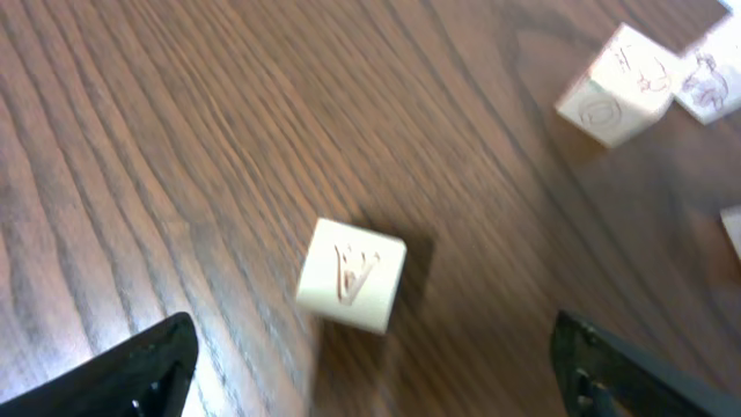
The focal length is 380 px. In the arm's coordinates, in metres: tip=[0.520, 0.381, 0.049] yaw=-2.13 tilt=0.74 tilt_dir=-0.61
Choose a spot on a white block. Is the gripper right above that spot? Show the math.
White block: at (709, 94)
Spot straight below the gripper: (359, 339)
Error right in the picture ≈ 0.151 m
Error up in the picture ≈ 0.103 m
Picture right, in the arm's axes = (cos(yaw), sin(yaw)) = (cos(-2.13), sin(-2.13)) = (-0.531, -0.848)
Picture up, in the arm's axes = (-sin(yaw), cos(yaw)) = (0.848, -0.531)
Move = error right × picture right + error up × picture up = 0.151 × (-0.531, -0.848) + 0.103 × (0.848, -0.531) = (0.007, -0.183) m
New position = tip + move = (0.520, 0.381) + (0.007, -0.183) = (0.527, 0.198) m
Distance to move = √(0.007² + (-0.183)²) = 0.183 m
Lined up (within 0.02 m)? 0.183 ≥ 0.02, so no
